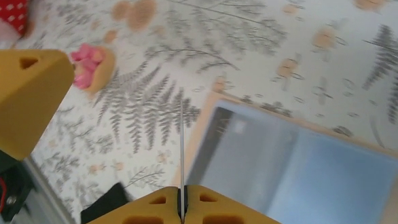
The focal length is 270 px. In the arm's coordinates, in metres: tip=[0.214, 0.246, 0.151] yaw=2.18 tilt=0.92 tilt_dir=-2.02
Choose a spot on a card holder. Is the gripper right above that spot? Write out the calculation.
Card holder: pixel (303, 164)
Spot straight below the gripper: (278, 193)
Offset right in the picture ≈ 0.020 m
Offset up in the picture ≈ 0.020 m
Picture right, in the arm's axes = (cos(yaw), sin(yaw)) = (cos(2.18), sin(2.18)) = (-0.572, 0.820)
Picture up, in the arm's axes = (-sin(yaw), cos(yaw)) = (-0.820, -0.572)
Move = offset right × picture right + offset up × picture up = 0.020 × (-0.572, 0.820) + 0.020 × (-0.820, -0.572) = (-0.028, 0.005) m
Goal = tip + move = (0.214, 0.246) + (-0.028, 0.005) = (0.186, 0.251) m
Length of the move = √((-0.028)² + 0.005²) = 0.028 m
Lined up (within 0.02 m)? 0.028 ≥ 0.02, so no
